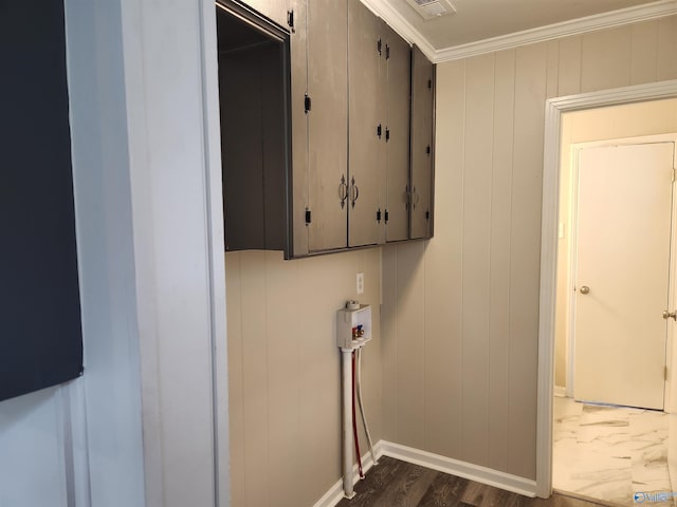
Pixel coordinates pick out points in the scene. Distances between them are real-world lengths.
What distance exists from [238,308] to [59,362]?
4.01 ft

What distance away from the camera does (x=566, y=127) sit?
3719 millimetres

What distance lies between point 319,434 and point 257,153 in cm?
151

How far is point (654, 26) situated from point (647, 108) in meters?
1.69

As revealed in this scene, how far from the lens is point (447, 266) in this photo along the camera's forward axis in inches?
104

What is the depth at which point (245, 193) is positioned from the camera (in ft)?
4.92

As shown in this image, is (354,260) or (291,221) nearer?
(291,221)

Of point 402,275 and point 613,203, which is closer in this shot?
point 402,275

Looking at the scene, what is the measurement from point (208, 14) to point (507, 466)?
2727mm

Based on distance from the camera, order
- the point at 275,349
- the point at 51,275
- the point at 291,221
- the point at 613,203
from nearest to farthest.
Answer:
the point at 51,275 → the point at 291,221 → the point at 275,349 → the point at 613,203

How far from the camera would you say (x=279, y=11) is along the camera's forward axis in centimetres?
134

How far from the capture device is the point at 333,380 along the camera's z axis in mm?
2373

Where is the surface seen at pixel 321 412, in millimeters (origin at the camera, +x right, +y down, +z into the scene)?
(-90, 822, 2273)

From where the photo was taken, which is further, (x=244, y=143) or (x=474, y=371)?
(x=474, y=371)

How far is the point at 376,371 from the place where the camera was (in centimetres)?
282

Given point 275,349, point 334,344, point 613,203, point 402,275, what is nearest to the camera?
point 275,349

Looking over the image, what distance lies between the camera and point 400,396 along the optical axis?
9.34 ft

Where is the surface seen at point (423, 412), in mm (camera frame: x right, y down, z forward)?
(537, 1003, 2773)

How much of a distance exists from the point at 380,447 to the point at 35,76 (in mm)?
2876

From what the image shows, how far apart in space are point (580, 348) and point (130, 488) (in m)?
3.99

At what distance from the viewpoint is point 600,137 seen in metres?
3.62

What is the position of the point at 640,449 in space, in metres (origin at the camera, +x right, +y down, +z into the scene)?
(2.04, 1.32, 2.97)

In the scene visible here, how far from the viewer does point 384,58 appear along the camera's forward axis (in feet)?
6.52
